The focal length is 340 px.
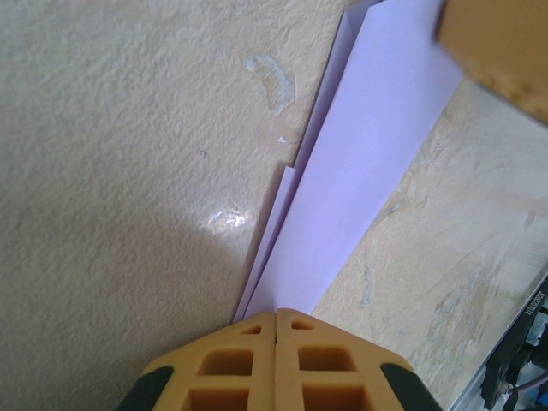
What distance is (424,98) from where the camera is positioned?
0.368ft

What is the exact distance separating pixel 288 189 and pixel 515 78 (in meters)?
0.068

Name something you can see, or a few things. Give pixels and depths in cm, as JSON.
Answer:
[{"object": "beige stone-patterned tabletop", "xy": [128, 128], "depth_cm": 5.7}]

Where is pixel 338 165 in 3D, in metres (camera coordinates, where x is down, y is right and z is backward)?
(-0.011, 0.019, -0.093)

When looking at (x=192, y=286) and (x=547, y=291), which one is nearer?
(x=192, y=286)

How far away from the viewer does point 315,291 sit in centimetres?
10.4

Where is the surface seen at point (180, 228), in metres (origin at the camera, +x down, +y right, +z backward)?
(0.005, -0.018, -0.068)

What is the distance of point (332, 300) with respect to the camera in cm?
11.2

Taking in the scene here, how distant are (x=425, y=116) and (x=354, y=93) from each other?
41 millimetres

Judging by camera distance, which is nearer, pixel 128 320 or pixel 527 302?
pixel 128 320

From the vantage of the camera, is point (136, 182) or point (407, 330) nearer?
point (136, 182)

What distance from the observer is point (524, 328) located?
13.04 inches

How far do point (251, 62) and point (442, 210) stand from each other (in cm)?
11.7

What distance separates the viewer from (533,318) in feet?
1.121

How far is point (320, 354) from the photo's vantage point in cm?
7.2

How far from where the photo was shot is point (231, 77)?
66 millimetres

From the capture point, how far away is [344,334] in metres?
0.075

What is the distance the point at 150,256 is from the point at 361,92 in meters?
0.068
